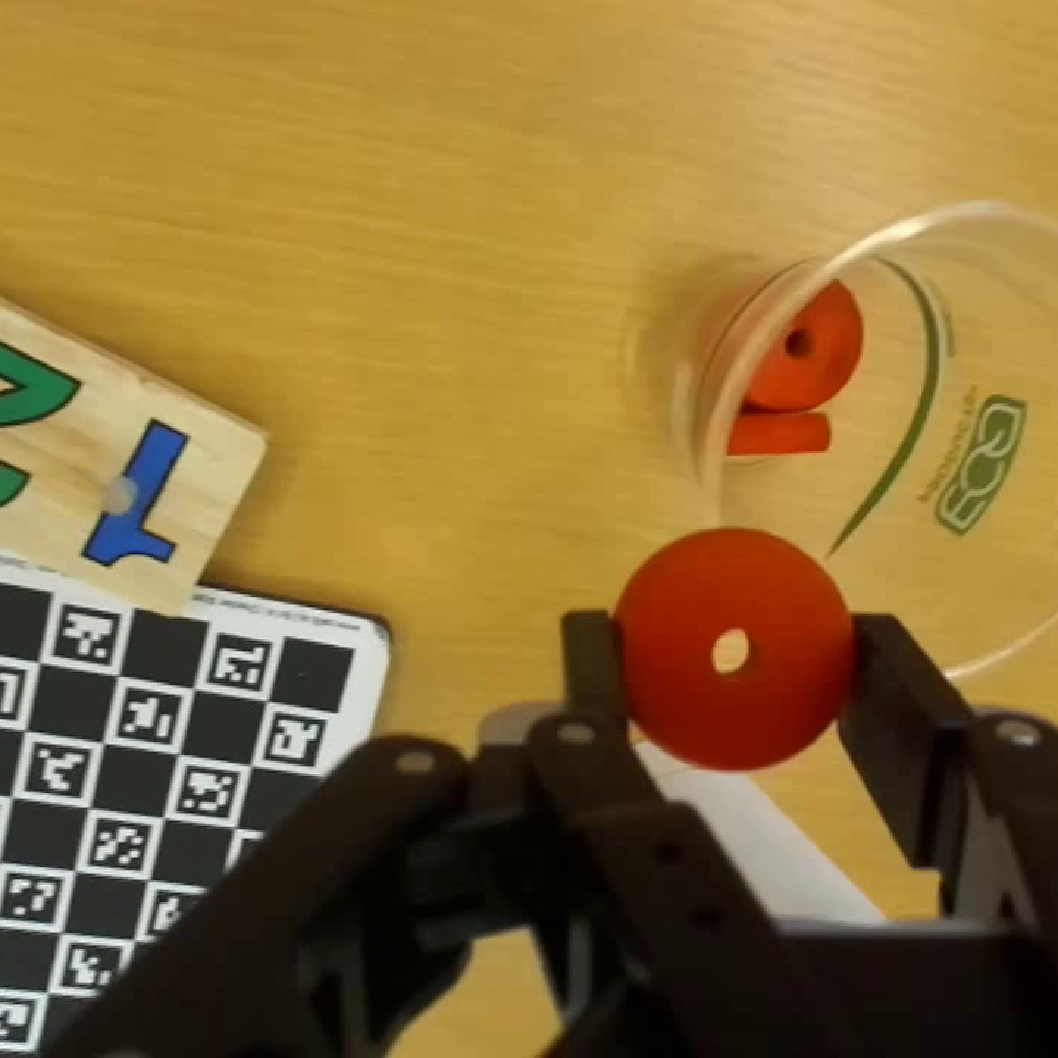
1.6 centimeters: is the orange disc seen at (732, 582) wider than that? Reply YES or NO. YES
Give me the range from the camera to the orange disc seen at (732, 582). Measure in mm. About 148 millimeters
